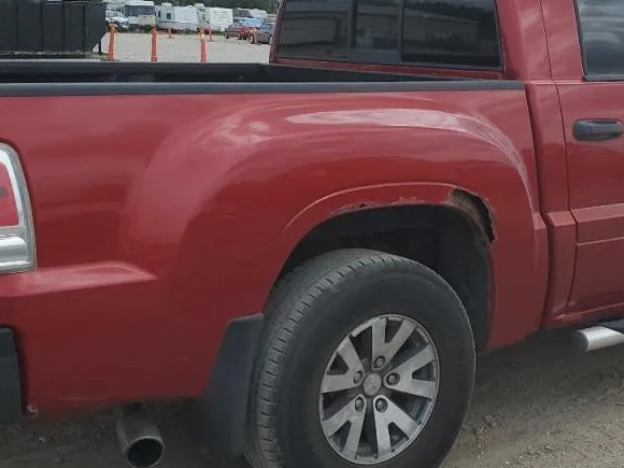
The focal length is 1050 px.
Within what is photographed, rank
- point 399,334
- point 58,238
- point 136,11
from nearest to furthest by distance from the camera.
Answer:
1. point 58,238
2. point 399,334
3. point 136,11

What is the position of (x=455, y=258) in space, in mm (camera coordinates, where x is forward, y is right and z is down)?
(3780, 523, 90)

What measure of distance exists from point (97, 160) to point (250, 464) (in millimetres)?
1202

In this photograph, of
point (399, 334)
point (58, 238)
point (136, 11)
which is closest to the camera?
point (58, 238)

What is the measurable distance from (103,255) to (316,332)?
701mm

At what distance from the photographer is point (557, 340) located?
5273 millimetres

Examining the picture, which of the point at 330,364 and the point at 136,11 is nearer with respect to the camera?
the point at 330,364

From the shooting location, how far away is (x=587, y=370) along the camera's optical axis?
484 centimetres

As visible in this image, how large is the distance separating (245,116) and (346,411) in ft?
3.27

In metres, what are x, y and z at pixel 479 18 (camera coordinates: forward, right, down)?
(4.00, 0.65, -0.84)

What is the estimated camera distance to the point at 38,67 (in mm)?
4554

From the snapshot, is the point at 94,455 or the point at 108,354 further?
the point at 94,455

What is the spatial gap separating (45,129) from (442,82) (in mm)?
1383

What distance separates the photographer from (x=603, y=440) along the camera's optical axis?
13.3ft

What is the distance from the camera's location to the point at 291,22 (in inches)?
203

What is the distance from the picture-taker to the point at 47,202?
2784 mm

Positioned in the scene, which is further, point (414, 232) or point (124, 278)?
point (414, 232)

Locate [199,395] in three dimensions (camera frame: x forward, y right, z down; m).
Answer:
(3.19, -0.33, 0.48)

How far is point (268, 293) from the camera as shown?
3.19m

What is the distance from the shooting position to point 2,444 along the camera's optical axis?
409cm

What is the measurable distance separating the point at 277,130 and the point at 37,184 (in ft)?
2.36

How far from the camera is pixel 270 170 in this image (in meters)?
3.07

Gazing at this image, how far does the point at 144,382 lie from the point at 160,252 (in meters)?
0.39
